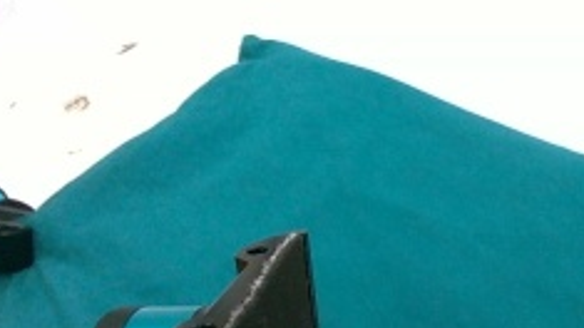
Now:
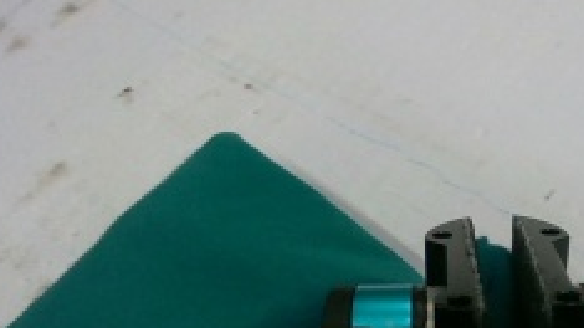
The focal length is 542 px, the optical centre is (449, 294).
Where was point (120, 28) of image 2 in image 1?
[285, 35]
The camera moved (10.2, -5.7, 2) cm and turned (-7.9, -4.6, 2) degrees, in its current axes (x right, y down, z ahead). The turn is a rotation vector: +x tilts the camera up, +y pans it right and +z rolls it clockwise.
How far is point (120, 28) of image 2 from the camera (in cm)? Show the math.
Same point in image 1: (285, 35)
Lens distortion: small
Without the rotation = (285, 35) rotated by (7.9, 4.6, -2) degrees = (310, -51)
Disparity in x = 310 − 120 = 190 px
Pixels from centre = 310 − 449 = -139 px
Depth = (focal length × move right − pixels from centre × move ahead) ÷ disparity = (542 × 10.2 − (-139) × 2) ÷ 190 = (5528.4 − (-278)) ÷ 190 = 5806.4 ÷ 190 = 30.6 cm
